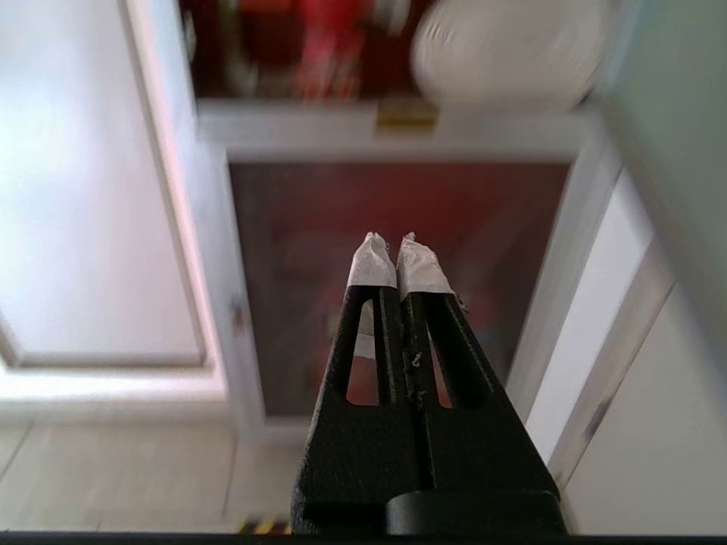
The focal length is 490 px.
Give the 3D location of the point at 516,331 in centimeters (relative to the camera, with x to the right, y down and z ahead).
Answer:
(30.5, 11.8, 98.1)

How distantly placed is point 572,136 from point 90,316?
1.164 meters

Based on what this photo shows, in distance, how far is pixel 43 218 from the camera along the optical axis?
41.13 inches

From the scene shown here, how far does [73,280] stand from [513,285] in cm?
100.6

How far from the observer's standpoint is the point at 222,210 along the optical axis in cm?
80.2

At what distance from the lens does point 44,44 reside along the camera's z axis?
83.8cm

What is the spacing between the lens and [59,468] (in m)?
1.266

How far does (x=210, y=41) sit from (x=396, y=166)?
12.98 inches

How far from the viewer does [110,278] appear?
45.29 inches

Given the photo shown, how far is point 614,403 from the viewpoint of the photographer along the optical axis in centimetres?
81.0

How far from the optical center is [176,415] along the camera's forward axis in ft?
4.592

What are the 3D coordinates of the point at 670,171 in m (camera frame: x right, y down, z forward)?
(0.311, -0.103, 0.498)

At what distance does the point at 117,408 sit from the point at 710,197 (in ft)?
4.820

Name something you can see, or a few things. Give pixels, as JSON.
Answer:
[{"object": "open door", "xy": [721, 190]}]

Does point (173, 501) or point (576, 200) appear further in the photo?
point (173, 501)

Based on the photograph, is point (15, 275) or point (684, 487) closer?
point (684, 487)

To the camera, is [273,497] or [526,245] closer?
[526,245]

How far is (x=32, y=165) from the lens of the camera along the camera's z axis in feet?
3.187
